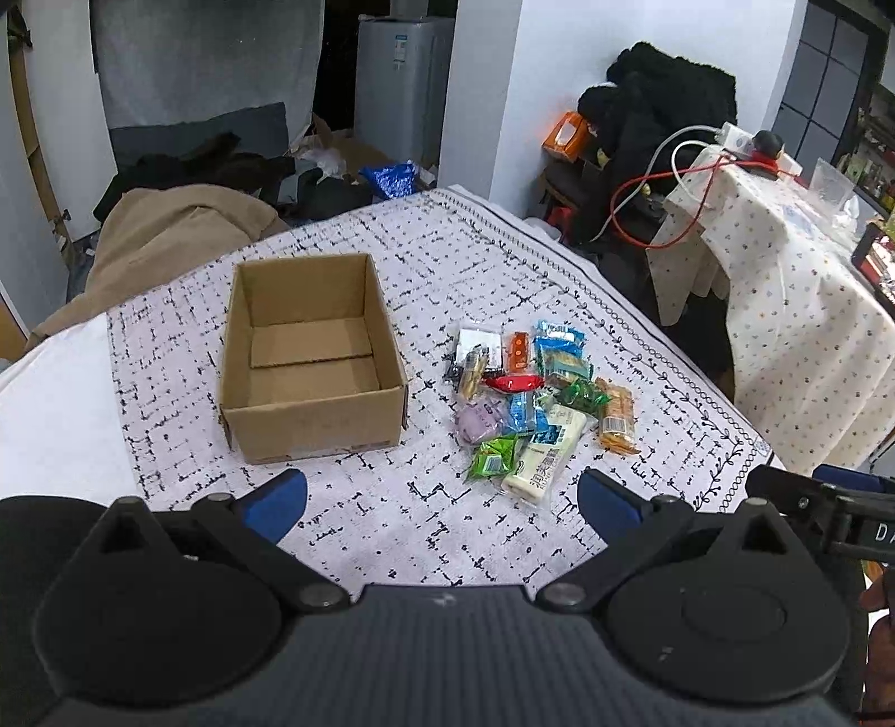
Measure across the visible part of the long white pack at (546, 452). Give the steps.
True span ≈ 4.0 cm
Opposite edges: (529, 442), (566, 463)
Apparent span = √((566 - 529)² + (463 - 442)²) = 43 px
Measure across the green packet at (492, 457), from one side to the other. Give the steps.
True span ≈ 3.4 cm
Opposite edges: (492, 439), (492, 476)
Apparent span = 476 - 439 = 37 px
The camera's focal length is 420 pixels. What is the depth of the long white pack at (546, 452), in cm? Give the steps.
Depth = focal length × true span / apparent span = 420 × 4.0 / 43 = 39.1 cm
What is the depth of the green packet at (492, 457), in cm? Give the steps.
Depth = focal length × true span / apparent span = 420 × 3.4 / 37 = 38.6 cm
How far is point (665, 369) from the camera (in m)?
0.50
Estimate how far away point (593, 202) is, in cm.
87.5
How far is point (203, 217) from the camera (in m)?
0.74
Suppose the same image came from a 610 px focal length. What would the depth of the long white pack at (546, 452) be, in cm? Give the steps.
Depth = focal length × true span / apparent span = 610 × 4.0 / 43 = 56.7 cm
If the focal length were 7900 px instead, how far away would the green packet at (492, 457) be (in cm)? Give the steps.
Depth = focal length × true span / apparent span = 7900 × 3.4 / 37 = 725.9 cm
